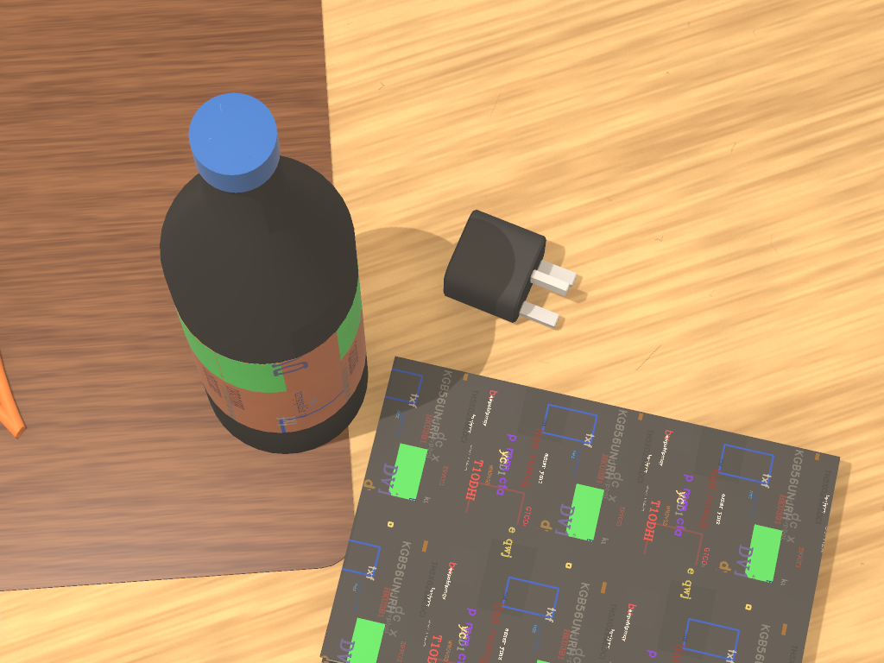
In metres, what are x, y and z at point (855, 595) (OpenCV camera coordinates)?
(0.188, 0.120, 1.029)

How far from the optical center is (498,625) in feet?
3.303

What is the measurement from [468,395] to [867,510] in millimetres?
191

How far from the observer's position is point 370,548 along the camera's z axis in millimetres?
1016

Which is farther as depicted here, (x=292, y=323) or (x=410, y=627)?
(x=410, y=627)

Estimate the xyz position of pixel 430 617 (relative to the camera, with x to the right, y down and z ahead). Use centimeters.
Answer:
(-0.5, 12.7, 100.8)

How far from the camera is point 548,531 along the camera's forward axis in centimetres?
101.9

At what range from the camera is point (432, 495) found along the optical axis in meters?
1.024

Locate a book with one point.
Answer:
(573, 533)

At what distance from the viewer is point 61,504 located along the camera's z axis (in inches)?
40.84

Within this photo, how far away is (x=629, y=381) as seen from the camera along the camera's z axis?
1.058 m

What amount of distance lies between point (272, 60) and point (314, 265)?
0.899 ft

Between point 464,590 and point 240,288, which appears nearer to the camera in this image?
point 240,288

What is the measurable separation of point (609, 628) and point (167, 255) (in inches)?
10.96

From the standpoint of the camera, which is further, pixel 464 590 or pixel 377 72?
pixel 377 72

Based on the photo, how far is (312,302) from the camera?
2.828 ft

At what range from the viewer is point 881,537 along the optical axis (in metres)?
1.037

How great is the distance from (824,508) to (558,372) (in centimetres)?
13.8
